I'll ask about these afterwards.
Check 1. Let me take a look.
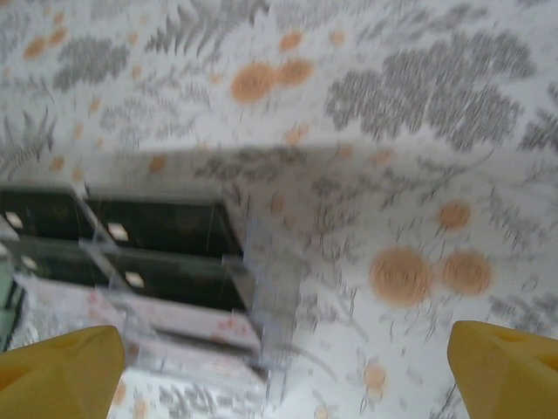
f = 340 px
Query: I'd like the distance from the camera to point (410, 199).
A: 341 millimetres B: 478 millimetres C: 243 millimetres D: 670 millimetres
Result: C
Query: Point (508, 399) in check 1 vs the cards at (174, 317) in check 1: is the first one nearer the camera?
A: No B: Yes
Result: B
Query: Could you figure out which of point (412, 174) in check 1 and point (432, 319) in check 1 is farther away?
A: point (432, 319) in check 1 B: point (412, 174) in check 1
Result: B
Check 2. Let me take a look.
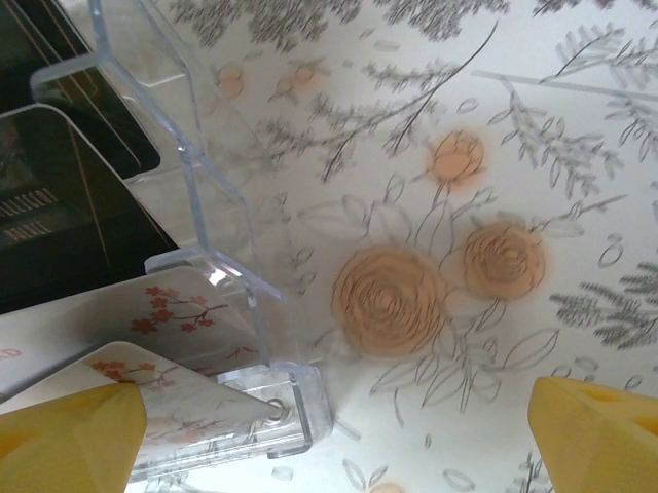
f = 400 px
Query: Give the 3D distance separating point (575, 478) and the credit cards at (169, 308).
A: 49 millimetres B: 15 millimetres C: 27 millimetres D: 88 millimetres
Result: D
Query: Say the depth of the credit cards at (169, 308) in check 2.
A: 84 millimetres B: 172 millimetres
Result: A
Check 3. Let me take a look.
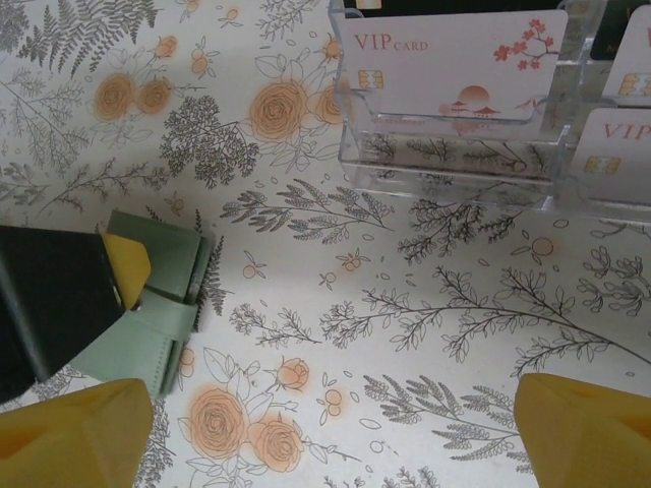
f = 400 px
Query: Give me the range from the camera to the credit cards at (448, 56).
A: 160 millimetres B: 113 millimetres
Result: A
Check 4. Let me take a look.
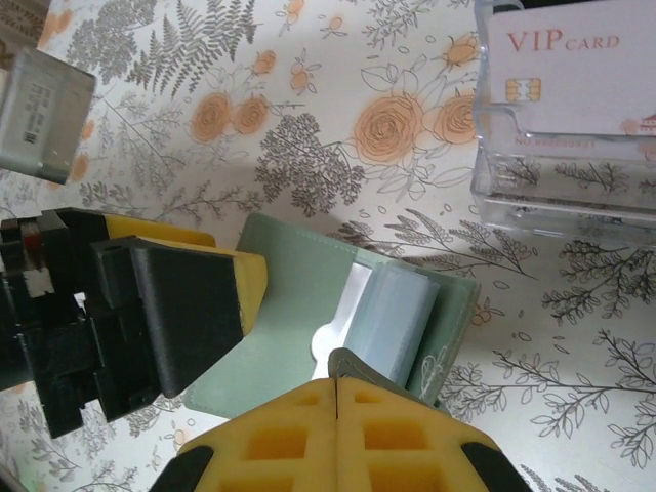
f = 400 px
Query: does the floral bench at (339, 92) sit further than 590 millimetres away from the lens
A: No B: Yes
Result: A
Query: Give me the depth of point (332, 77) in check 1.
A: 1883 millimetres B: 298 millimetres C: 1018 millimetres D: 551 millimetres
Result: B
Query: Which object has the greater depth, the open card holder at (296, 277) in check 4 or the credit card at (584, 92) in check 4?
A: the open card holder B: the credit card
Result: A
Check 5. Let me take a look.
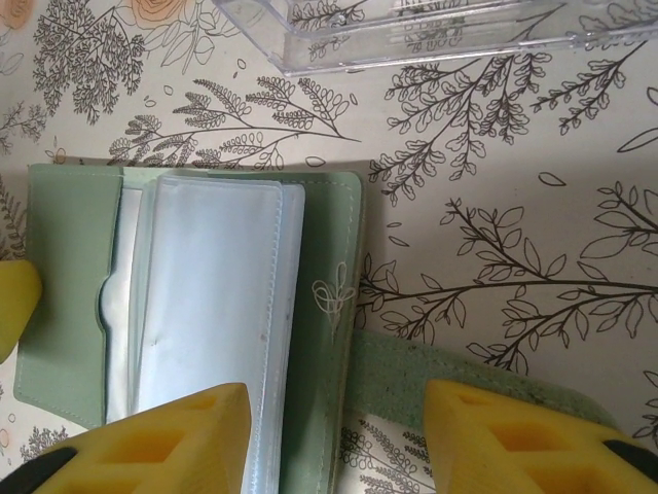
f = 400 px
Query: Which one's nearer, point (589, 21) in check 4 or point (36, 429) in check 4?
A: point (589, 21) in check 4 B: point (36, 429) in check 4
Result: A
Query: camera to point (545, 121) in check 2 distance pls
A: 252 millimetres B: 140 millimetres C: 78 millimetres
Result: B
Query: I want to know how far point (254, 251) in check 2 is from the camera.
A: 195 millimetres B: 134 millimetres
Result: B
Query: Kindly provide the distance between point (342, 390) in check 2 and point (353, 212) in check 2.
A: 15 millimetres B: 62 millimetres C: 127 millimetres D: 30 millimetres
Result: B
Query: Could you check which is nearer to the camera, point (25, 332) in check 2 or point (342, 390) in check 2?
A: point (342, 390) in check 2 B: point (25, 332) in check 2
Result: B
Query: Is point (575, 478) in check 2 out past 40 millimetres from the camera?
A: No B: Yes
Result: B
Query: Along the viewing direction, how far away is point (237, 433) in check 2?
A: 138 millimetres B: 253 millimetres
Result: A
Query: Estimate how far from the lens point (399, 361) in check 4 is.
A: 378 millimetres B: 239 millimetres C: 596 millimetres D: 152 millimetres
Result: D
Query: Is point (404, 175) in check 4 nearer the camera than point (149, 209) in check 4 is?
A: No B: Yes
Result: B
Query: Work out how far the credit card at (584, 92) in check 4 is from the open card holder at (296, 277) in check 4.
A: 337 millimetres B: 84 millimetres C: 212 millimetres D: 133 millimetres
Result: D
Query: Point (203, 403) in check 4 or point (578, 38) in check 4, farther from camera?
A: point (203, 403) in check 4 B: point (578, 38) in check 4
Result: A
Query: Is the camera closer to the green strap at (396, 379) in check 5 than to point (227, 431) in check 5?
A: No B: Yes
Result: A
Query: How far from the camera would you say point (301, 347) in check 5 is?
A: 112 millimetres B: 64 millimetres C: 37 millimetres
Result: A
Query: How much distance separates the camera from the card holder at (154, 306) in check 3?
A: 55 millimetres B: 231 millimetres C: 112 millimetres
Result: B
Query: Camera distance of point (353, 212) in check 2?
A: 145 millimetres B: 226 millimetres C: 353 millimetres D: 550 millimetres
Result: A
